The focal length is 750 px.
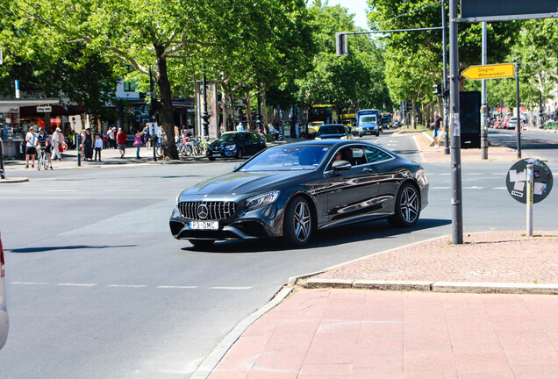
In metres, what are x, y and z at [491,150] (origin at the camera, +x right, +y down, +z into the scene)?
(11.25, -2.07, 39.47)

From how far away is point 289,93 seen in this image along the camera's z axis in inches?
3017

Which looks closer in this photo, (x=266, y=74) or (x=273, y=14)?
(x=273, y=14)

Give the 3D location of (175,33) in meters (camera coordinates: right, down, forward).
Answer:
(-5.13, -7.68, 36.81)

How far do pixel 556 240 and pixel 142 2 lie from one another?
3025cm

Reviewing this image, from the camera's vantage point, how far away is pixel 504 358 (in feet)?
15.8

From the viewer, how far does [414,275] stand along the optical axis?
727 centimetres

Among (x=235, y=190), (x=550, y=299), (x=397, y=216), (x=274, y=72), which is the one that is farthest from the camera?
(x=274, y=72)

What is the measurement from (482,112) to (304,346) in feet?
89.0

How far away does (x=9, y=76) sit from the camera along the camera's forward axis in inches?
1898

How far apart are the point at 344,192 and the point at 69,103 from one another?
182 ft

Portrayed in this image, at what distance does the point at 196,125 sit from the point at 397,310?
50860mm

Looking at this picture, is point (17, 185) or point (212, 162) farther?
point (212, 162)

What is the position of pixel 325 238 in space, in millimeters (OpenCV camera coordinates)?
(697, 723, 11086)

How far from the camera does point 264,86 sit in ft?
213

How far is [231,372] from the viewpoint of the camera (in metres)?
4.78

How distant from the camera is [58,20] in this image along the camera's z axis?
120 feet

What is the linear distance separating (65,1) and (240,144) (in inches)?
466

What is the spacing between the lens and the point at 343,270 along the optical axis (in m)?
7.63

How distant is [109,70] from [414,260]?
1854 inches

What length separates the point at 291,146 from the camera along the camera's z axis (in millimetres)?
11398

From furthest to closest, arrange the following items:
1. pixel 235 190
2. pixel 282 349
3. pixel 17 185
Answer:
pixel 17 185 → pixel 235 190 → pixel 282 349

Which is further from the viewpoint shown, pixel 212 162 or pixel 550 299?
pixel 212 162
